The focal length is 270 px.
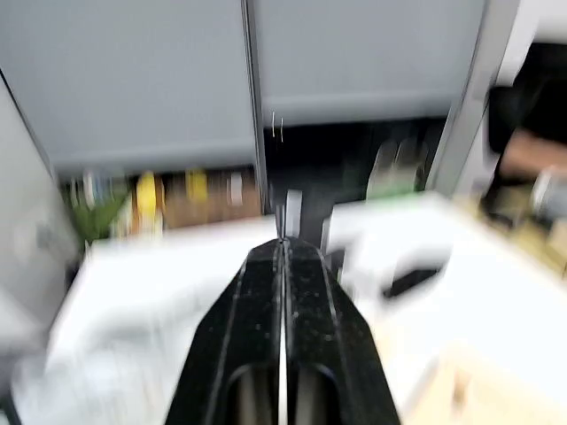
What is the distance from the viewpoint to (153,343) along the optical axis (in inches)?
13.10

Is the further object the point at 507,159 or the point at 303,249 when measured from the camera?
the point at 507,159

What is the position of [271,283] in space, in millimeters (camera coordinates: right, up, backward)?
(-3, -14, -67)

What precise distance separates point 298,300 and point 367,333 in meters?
0.017

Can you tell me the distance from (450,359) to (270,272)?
1.078 feet

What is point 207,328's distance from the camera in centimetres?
6.0

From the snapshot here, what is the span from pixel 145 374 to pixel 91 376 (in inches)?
2.37

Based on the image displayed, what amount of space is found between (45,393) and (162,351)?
0.121 meters

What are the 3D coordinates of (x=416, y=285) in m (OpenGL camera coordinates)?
(0.194, -0.083, -0.392)

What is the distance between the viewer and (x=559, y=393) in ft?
0.882

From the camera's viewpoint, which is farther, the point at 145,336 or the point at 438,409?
the point at 145,336

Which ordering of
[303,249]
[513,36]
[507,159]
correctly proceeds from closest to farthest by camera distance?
[303,249] < [507,159] < [513,36]

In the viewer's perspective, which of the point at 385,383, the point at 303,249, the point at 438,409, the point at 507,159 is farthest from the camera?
the point at 507,159

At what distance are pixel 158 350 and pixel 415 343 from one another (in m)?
0.307

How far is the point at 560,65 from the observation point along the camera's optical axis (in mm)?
874

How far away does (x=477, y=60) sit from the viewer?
4.123 feet

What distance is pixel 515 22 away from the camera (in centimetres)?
105.0

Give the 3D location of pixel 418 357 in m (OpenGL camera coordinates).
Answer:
(0.152, -0.145, -0.304)

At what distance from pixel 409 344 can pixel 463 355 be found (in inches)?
2.26

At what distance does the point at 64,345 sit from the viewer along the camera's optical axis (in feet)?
1.090

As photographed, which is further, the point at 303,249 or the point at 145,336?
the point at 145,336

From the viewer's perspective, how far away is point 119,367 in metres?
0.308

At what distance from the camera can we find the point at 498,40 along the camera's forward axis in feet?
3.727
